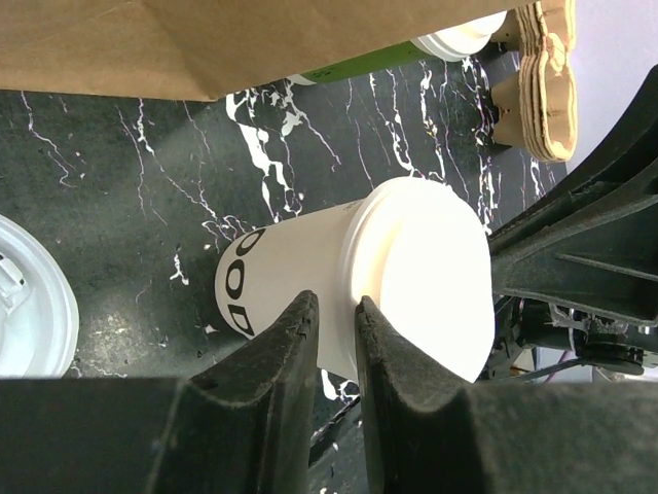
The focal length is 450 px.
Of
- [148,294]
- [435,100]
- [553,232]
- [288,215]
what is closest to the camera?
[553,232]

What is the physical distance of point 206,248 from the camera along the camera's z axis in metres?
0.23

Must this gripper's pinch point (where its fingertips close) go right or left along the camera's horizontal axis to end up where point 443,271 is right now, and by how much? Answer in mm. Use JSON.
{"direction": "right", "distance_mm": 42}

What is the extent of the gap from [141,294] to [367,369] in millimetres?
150

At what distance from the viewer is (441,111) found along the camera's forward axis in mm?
398

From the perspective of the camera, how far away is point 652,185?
0.17 meters

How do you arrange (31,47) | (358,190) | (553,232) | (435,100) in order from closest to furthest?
1. (31,47)
2. (553,232)
3. (358,190)
4. (435,100)

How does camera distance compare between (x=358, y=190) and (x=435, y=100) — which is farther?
(x=435, y=100)

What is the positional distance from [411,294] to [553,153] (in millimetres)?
349

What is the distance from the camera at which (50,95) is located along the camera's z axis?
18.5cm

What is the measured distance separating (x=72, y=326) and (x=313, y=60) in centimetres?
13.4

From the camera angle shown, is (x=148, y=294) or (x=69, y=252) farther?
(x=148, y=294)

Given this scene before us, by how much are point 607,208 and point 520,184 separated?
368mm

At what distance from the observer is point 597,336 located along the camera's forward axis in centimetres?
40.7

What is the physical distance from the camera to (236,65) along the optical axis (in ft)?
0.61

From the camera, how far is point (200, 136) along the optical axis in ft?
0.76

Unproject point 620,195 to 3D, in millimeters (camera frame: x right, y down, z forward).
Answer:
(118, -21, 175)

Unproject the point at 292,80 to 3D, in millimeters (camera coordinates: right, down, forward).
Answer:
(-22, -102, 274)

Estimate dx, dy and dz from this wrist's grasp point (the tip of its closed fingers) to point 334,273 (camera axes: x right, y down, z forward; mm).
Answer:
(0, -10, 5)

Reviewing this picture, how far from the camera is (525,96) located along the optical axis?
417mm

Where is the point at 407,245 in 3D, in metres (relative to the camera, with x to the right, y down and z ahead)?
(0.029, -0.001, 0.160)

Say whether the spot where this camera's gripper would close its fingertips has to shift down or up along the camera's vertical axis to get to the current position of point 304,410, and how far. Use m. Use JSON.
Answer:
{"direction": "down", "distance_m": 0.023}

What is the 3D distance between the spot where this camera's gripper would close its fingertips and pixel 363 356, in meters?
0.04

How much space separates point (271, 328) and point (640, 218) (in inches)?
6.39

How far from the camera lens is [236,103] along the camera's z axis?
248 millimetres

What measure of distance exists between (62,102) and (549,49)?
0.43 metres

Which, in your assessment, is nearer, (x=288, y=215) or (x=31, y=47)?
(x=31, y=47)
